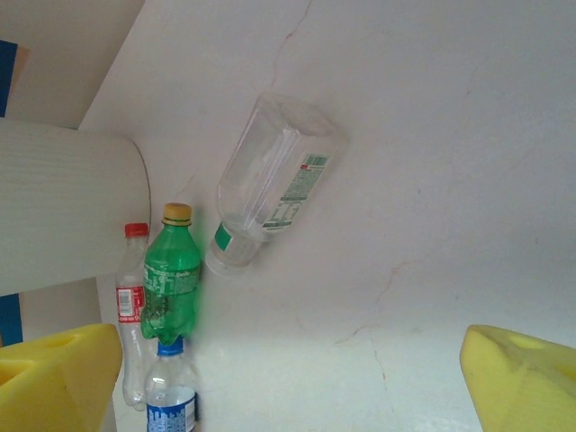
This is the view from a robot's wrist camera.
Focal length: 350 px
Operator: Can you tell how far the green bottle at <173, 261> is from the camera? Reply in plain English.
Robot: Somewhere near 15.4 inches.
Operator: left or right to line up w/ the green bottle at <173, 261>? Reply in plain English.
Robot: Left, no doubt.
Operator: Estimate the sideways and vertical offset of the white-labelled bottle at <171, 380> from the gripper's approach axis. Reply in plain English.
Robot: You'd move 5.6 inches left and 11.5 inches down.
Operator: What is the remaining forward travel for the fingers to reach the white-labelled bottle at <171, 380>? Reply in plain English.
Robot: 8.6 inches or so.
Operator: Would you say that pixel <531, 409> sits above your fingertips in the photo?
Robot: No.
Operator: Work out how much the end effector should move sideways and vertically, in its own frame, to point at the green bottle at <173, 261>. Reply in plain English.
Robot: It's 5.1 inches left and 5.9 inches down.
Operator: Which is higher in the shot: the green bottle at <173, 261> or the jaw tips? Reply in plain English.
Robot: The green bottle at <173, 261> is higher in the shot.
